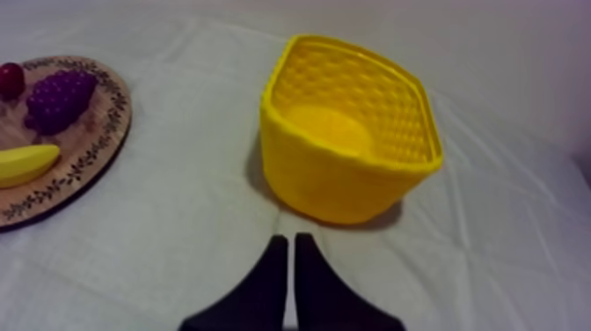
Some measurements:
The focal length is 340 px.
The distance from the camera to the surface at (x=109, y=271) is 25 cm.
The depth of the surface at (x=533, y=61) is 57 cm.
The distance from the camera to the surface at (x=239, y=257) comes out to 30 cm.
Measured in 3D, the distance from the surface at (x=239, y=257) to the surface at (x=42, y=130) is 27 cm.
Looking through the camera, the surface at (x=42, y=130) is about 31 cm away.
